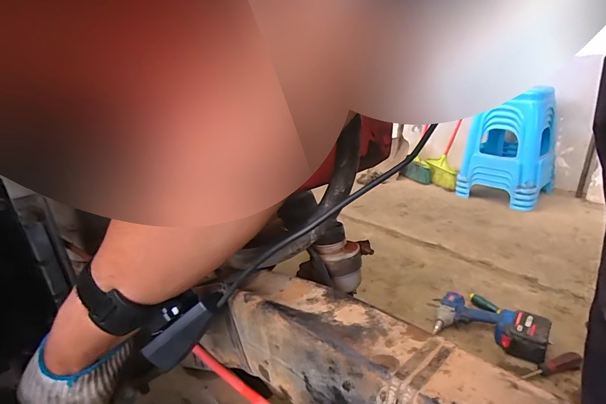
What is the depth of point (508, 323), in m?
1.022
